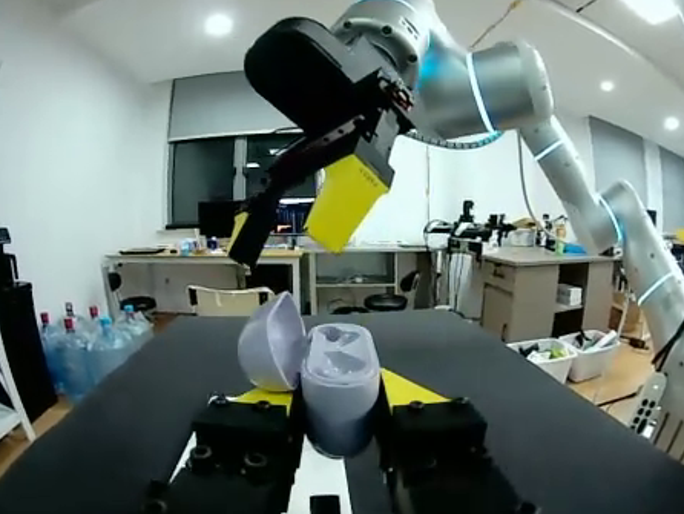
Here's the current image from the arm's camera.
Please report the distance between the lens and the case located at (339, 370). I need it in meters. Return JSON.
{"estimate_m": 0.098}

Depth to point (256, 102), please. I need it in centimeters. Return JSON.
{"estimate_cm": 273.6}

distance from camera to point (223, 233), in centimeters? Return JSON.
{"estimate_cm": 242.9}

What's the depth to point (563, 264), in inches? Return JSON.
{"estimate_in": 75.9}

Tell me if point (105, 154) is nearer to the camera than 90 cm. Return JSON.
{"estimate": false}

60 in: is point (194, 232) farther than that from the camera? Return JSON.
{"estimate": true}

